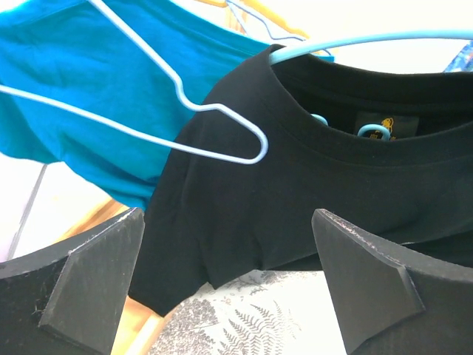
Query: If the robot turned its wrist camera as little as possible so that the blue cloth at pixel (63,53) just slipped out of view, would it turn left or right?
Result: Right.
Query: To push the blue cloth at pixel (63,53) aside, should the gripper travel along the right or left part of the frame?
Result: Left.
